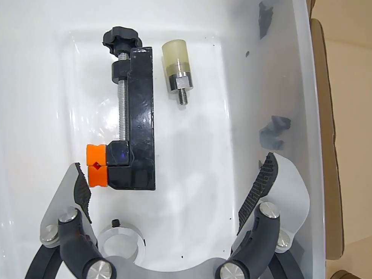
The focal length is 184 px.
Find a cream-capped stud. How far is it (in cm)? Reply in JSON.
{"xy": [177, 67], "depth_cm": 18.3}
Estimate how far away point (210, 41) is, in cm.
20.4
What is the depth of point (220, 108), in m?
0.207
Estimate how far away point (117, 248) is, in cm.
18.8
